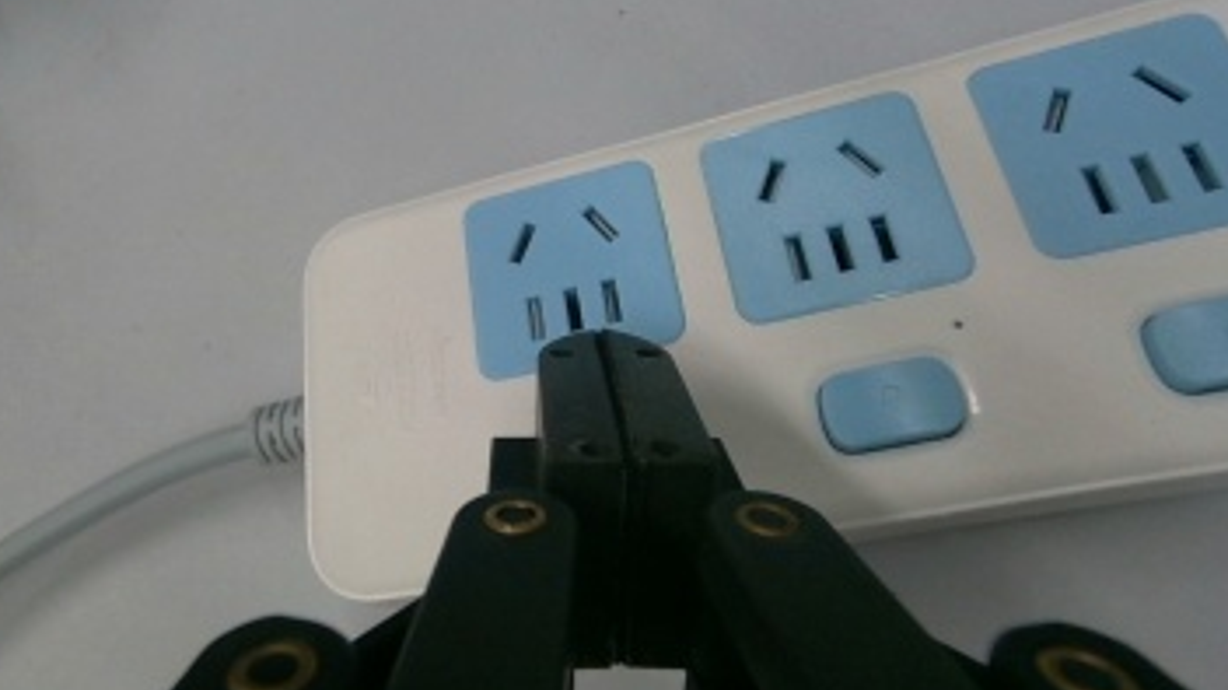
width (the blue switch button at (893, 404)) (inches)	0.4
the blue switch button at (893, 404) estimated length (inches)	0.7
